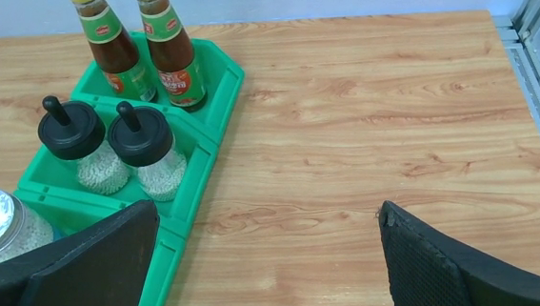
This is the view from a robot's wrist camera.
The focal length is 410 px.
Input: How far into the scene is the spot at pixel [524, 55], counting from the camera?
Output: 605 millimetres
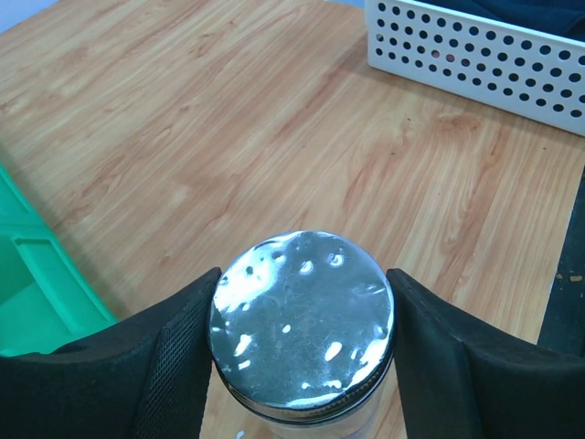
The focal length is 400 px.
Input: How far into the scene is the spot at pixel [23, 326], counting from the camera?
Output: 288 millimetres
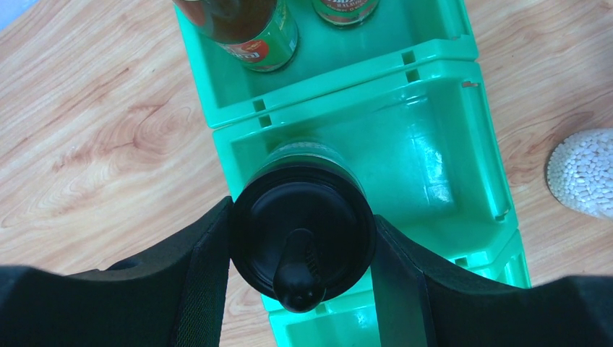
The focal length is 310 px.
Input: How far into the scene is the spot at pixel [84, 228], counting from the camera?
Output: 297 millimetres
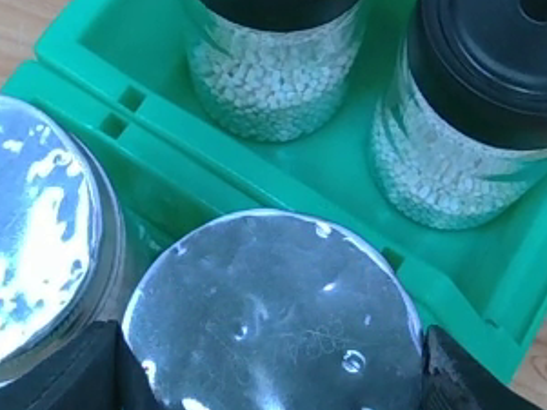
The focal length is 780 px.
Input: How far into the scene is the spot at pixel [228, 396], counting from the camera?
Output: 130 millimetres
